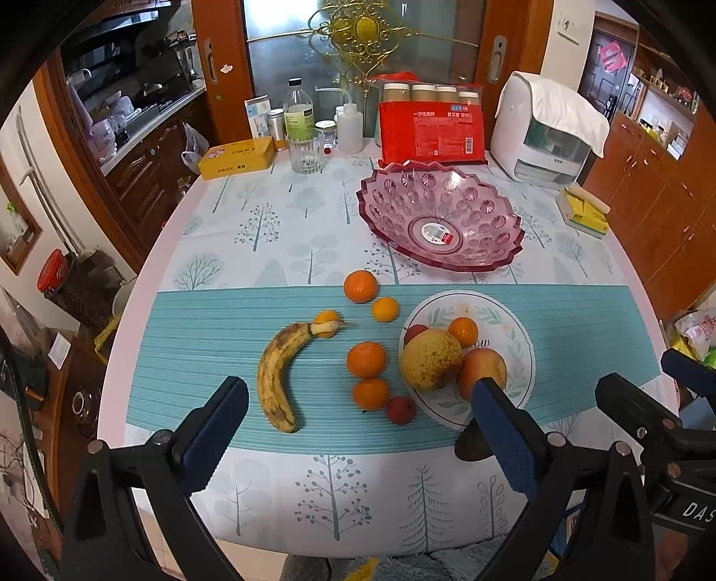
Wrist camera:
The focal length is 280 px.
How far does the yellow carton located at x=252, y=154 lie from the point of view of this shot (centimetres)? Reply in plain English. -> The photo places the yellow carton located at x=252, y=154 at a depth of 53.8 centimeters.
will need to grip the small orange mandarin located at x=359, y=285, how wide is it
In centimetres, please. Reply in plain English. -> Side to side, the width of the small orange mandarin located at x=359, y=285 is about 4.4 centimeters.
